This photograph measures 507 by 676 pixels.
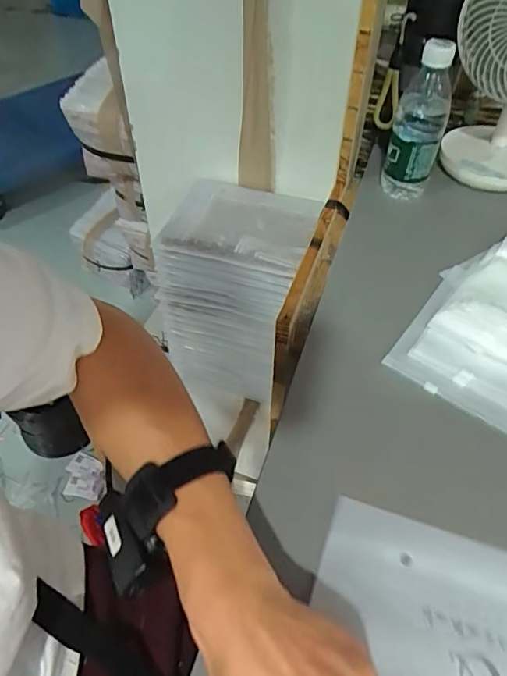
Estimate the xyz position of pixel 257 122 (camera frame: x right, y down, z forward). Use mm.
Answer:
(5, -315, 741)

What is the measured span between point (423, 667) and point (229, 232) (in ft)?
1.749

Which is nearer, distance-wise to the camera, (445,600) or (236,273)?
(445,600)

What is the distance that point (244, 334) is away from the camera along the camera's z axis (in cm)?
77.2

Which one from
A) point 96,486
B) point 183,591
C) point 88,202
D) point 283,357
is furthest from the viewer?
point 88,202

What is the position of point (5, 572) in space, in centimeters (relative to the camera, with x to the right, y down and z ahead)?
(-16.5, 15.6, 33.7)

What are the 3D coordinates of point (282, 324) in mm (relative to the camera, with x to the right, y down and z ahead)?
(30, -14, 524)

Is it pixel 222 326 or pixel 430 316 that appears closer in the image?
pixel 430 316

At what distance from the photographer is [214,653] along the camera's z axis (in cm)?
27.9

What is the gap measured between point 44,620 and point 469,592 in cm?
32.7

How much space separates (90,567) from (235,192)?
53.7 centimetres

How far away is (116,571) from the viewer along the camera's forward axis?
33.5 cm

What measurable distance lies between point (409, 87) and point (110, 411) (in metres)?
0.518

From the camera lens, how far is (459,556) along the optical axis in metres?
0.369

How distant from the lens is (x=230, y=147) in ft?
2.546

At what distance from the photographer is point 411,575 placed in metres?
0.362

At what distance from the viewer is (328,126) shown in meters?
0.692

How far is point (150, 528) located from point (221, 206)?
52.3cm

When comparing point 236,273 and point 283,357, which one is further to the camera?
point 236,273

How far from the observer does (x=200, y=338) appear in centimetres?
82.3

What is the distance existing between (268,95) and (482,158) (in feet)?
0.976

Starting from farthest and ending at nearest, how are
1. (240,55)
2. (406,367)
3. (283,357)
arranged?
(240,55) > (283,357) > (406,367)

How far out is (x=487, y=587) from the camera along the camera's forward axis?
35.5 centimetres
